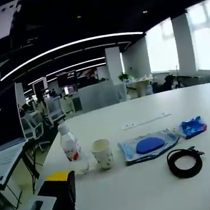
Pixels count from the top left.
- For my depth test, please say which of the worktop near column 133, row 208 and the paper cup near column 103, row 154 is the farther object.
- the paper cup
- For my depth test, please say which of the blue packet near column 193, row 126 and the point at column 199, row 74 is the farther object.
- the point at column 199, row 74
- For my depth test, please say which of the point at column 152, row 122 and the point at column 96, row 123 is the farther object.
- the point at column 96, row 123
